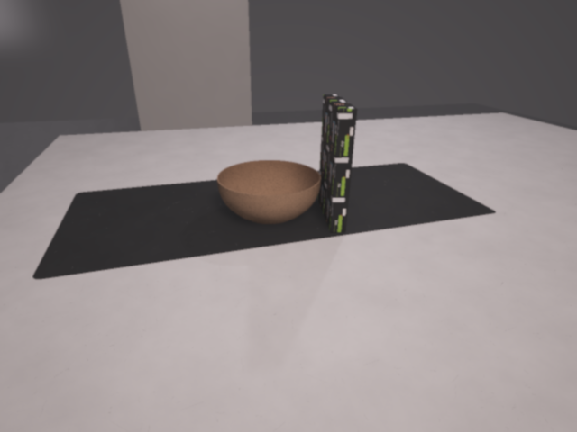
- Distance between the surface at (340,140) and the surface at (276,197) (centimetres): 11 cm
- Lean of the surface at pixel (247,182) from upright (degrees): 29 deg
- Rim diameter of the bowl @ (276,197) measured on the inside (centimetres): 16 cm
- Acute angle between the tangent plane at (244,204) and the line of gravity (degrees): 11 deg
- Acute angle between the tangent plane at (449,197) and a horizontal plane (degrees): 0 deg
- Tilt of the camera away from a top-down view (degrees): 64 deg
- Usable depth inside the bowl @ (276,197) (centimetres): 6 cm
